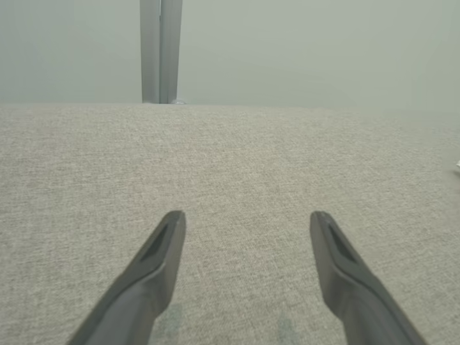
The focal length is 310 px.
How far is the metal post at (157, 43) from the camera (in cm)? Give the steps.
Real size ≈ 7.2 cm
Edges: (140, 43), (179, 43)
Size in the image = 179 − 140 = 39 px
Distance from the camera = focal length × real size / size in the image = 310 × 7.2 / 39 = 57.2 cm
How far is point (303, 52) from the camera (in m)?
0.685
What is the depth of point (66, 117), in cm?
25.3
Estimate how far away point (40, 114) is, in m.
0.252
